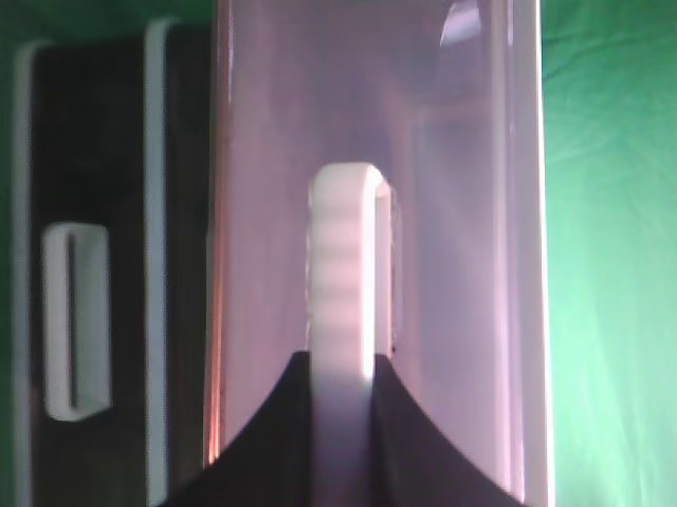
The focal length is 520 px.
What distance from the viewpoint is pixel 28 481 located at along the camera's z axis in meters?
0.32

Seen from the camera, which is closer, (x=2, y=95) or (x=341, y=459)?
(x=341, y=459)

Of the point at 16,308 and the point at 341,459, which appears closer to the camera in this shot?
the point at 341,459

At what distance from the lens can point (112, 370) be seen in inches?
12.38

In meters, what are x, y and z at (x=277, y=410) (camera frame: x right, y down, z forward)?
(-0.011, 0.030, 0.088)

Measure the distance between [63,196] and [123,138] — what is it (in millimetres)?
52

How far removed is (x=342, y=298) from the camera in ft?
0.31

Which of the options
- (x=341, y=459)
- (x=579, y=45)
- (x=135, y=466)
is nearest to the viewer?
(x=341, y=459)

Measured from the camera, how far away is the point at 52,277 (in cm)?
28.9

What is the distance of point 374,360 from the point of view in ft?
0.35

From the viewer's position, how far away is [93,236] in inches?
12.34

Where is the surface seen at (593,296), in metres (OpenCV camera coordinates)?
(0.186, 0.046, 0.384)

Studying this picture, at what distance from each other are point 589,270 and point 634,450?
5.05 inches

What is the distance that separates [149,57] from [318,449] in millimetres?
302

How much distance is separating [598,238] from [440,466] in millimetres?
363

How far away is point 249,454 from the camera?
0.08 meters

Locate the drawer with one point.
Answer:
[455, 211]

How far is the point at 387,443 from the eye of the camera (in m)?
0.08
